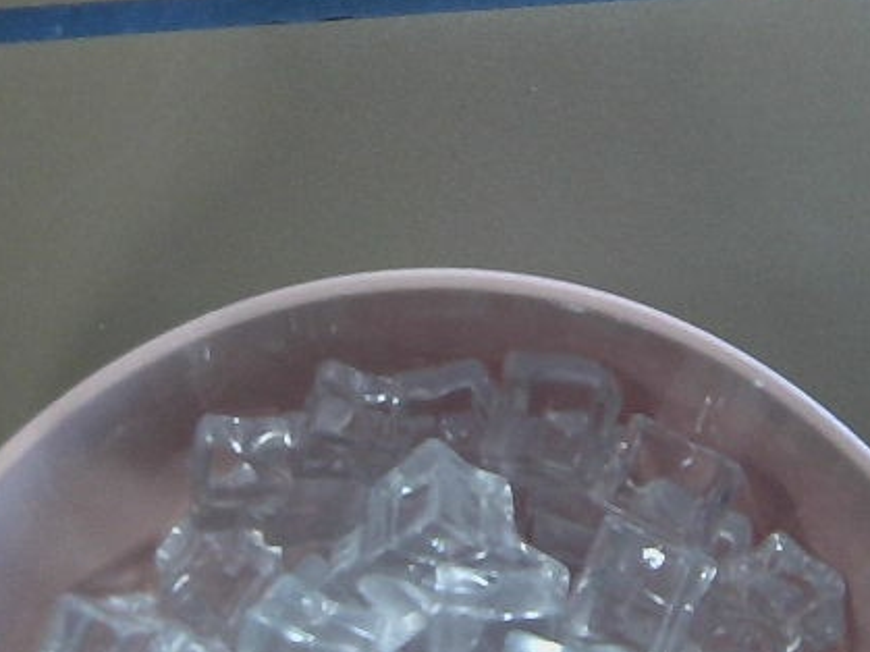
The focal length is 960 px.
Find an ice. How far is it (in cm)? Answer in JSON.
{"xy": [640, 584], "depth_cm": 19.2}
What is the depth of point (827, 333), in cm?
25.5
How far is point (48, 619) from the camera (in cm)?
19.7
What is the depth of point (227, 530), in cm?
20.6
